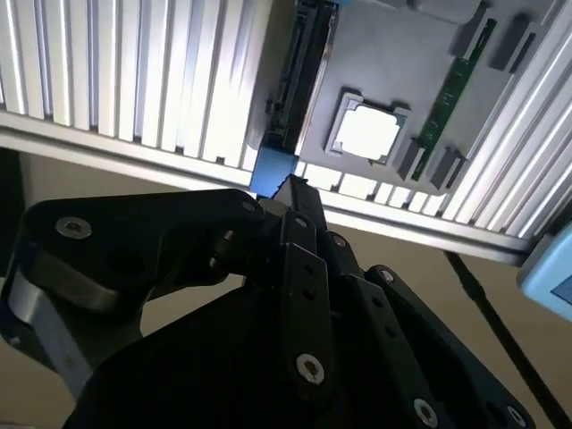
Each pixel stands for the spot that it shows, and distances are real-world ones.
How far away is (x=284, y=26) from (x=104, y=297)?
28.0 cm

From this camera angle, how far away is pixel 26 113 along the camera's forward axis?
1.054 ft

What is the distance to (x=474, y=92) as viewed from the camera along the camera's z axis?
0.30 m

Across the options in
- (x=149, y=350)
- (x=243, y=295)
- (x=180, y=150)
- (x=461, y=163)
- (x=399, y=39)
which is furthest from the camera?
(x=180, y=150)

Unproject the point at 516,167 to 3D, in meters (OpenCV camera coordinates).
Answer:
(0.230, -0.050, 0.350)

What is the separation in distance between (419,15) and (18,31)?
0.32 meters

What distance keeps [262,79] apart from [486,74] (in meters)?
0.19

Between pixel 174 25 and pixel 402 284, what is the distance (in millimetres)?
278

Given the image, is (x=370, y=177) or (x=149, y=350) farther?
(x=370, y=177)

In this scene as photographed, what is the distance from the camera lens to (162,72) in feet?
0.99

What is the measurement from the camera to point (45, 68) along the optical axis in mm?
301

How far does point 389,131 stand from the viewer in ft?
1.02

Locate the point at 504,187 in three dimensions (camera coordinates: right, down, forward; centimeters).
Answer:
(22.5, -3.1, 36.2)

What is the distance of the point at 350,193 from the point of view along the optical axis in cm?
36.4

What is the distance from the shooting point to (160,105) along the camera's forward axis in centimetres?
31.7

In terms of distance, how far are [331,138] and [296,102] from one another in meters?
0.15

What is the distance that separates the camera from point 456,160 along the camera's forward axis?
1.034ft

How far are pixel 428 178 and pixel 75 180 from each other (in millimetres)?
1276

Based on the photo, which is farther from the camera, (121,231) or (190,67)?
(190,67)

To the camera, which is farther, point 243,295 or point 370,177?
point 370,177

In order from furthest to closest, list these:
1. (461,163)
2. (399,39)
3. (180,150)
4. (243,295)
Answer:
(180,150) > (461,163) > (399,39) > (243,295)

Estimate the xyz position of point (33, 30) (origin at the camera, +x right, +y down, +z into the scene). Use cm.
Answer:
(-20.6, -15.2, 28.5)

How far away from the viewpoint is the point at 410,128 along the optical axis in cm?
32.1
